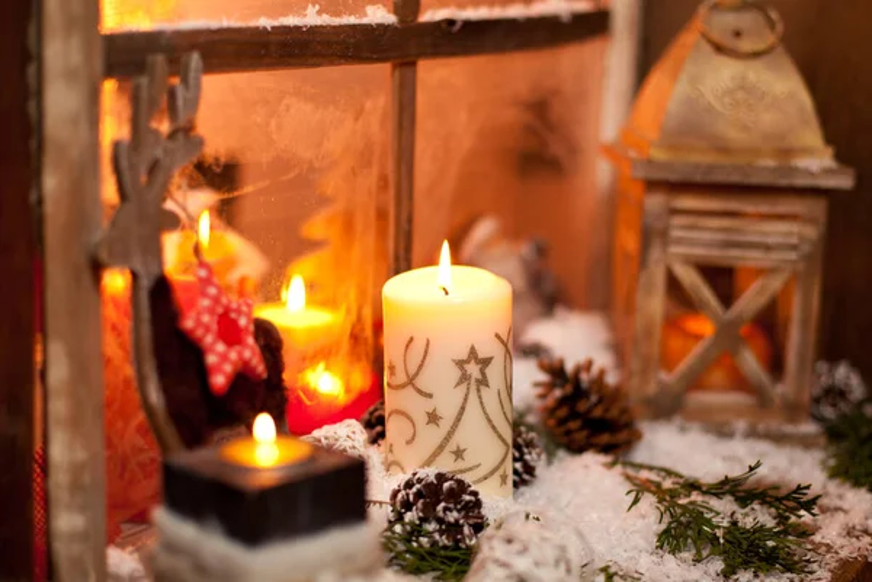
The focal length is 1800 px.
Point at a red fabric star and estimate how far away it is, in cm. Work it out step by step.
Pixel: (223, 333)
Edge pixels: (199, 264), (236, 374)
Size in the image = sqrt((236 - 199)^2 + (374 - 264)^2) = 116 px
Actual size: about 5.7 cm
Distance = focal length * actual size / size in the image = 1800 * 5.7 / 116 = 88.4 cm
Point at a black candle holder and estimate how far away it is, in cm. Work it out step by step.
Pixel: (266, 493)
Edge pixels: (164, 491), (364, 498)
Size in the image = sqrt((364 - 164)^2 + (498 - 491)^2) = 200 px
Actual size: about 8.9 cm
Distance = focal length * actual size / size in the image = 1800 * 8.9 / 200 = 80.1 cm
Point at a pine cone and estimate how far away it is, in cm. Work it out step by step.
Pixel: (584, 409)
Edge pixels: (539, 368), (631, 445)
Size in the image = sqrt((631 - 539)^2 + (445 - 368)^2) = 120 px
Actual size: about 7.4 cm
Distance = focal length * actual size / size in the image = 1800 * 7.4 / 120 = 111.0 cm
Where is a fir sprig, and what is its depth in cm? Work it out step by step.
Pixel: (725, 528)
Edge pixels: (630, 491), (810, 550)
Size in the image = sqrt((810 - 630)^2 + (550 - 491)^2) = 189 px
Actual size: about 10.2 cm
Distance = focal length * actual size / size in the image = 1800 * 10.2 / 189 = 97.1 cm
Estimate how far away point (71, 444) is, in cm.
85.6
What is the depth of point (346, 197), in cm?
103.7
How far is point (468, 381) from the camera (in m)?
0.961
